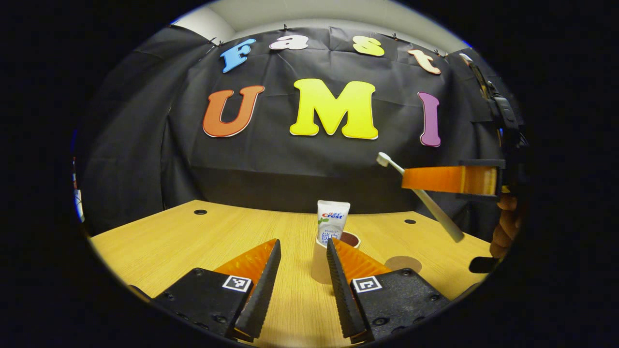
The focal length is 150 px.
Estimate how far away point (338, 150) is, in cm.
50.6
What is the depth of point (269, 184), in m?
0.519
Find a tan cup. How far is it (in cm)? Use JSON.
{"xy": [321, 274], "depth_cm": 19.3}
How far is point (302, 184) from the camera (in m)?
0.517
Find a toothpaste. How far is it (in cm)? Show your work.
Pixel: (331, 209)
Edges: (317, 222), (345, 222)
Size in pixels = 345 - 317 = 28 px
Actual size: about 3.7 cm
Distance = focal length * actual size / size in pixels = 150 * 3.7 / 28 = 19.8 cm
